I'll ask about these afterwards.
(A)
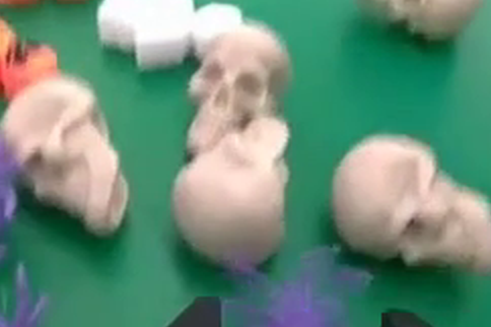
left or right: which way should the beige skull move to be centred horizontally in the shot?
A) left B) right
B
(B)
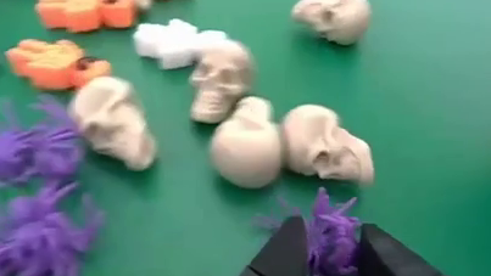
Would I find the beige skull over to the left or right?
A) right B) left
A
